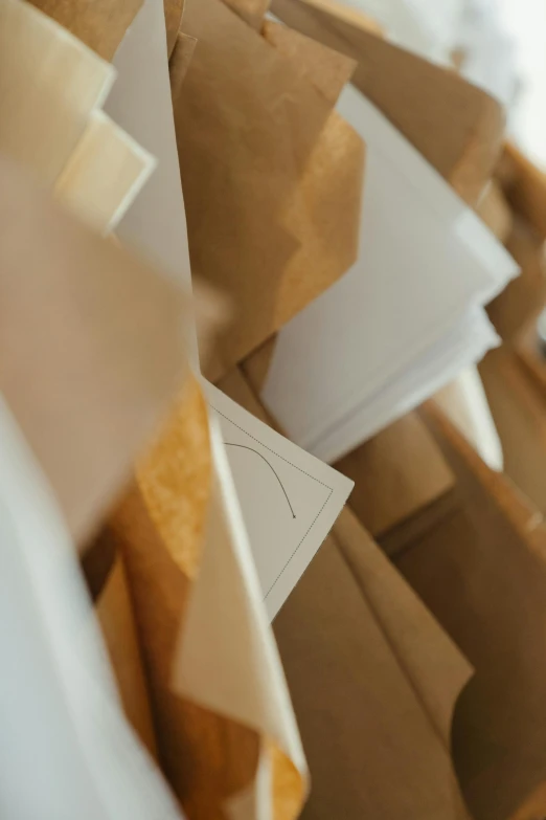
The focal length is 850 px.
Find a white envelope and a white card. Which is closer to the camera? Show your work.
White envelope: pixel (387, 300), depth: about 50.9 cm
White card: pixel (277, 497), depth: about 36.3 cm
Compare the depths: 36.3 < 50.9
Closer to the camera: white card
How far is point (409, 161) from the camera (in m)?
0.488
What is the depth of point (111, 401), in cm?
24.0
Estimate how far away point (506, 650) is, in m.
0.513
